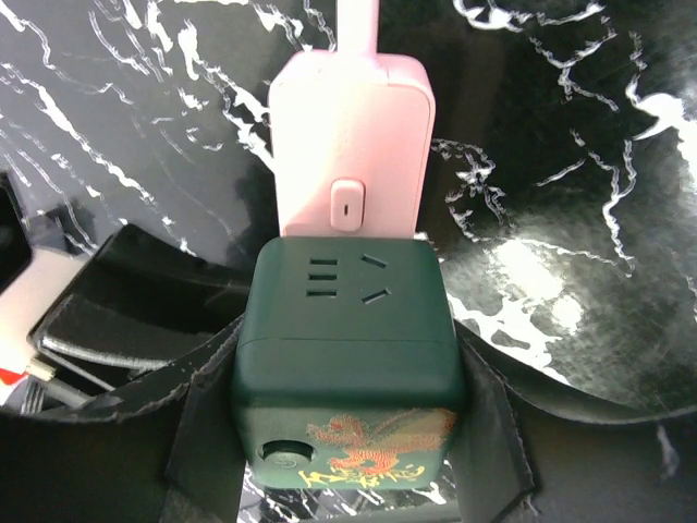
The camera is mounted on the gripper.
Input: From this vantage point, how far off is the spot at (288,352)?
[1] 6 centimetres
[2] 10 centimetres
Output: 2
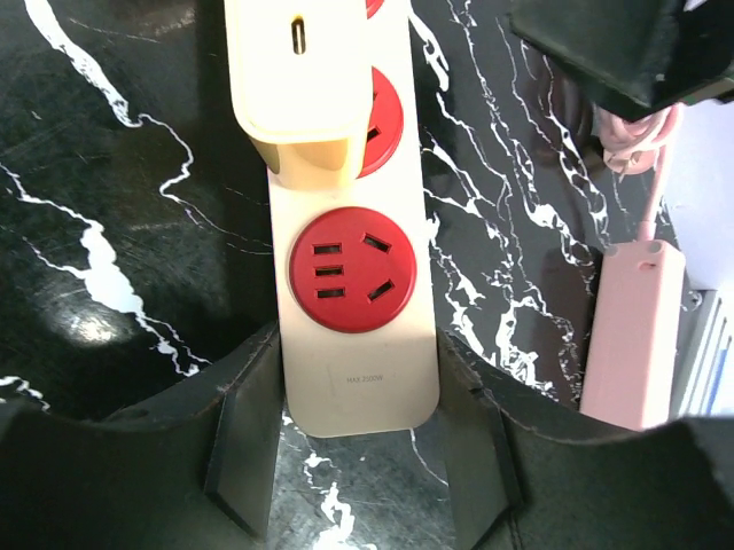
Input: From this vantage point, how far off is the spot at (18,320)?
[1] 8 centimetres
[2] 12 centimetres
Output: 2
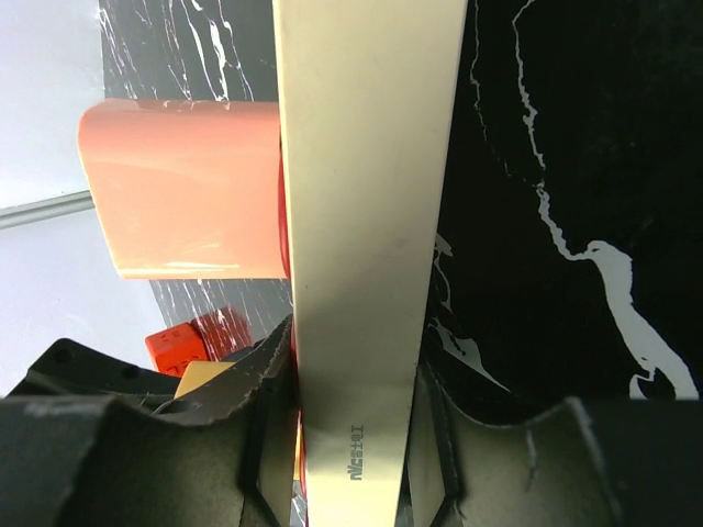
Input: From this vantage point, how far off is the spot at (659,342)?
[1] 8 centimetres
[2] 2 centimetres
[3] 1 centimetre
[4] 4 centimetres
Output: 1
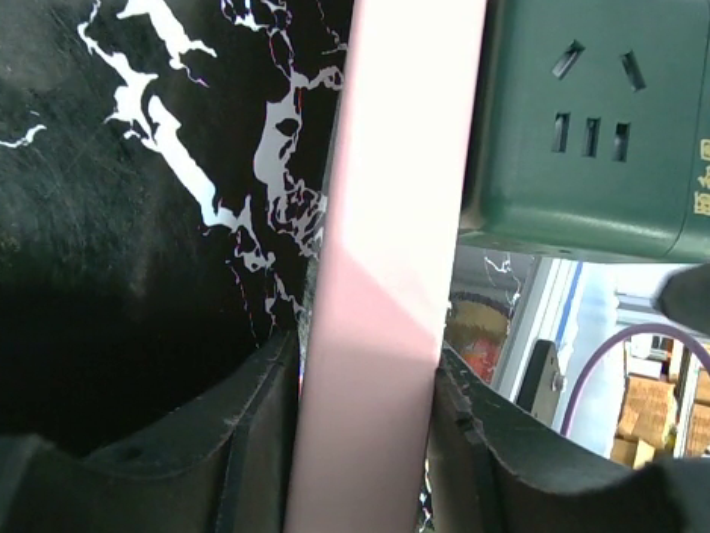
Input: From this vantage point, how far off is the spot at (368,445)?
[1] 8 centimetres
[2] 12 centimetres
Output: 2
